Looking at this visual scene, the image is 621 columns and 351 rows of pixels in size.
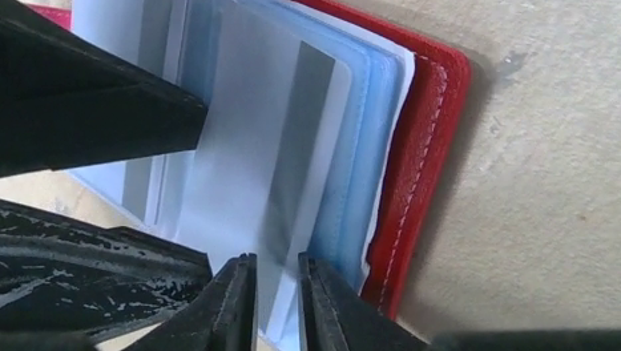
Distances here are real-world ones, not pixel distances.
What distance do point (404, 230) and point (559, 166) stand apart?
3.9cm

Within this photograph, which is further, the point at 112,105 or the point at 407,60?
the point at 112,105

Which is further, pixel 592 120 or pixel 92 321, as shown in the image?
pixel 92 321

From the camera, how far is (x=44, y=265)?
0.375ft

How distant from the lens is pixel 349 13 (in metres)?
0.138

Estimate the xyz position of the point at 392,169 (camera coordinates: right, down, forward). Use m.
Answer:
(0.019, -0.002, 0.137)

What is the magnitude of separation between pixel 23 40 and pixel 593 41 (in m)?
0.135

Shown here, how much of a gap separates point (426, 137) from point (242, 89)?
5.8cm

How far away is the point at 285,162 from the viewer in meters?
0.156

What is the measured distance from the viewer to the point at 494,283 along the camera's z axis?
0.129 meters

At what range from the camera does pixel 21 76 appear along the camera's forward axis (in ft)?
0.508

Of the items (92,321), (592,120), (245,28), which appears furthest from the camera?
(245,28)

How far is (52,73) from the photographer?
0.156 meters

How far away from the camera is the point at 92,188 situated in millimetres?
229

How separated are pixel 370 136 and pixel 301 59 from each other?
0.091 ft

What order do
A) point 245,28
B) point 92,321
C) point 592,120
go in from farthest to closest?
point 245,28
point 92,321
point 592,120

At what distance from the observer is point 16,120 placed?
6.46 inches

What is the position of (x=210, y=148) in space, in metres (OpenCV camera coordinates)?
(-0.031, -0.008, 0.176)

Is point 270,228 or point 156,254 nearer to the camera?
point 156,254

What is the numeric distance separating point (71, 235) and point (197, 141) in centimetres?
6.8

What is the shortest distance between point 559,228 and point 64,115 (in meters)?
0.133

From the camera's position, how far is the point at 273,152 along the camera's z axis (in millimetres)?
158

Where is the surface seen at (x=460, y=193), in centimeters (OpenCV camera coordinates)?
(3.3, 0.4, 12.9)
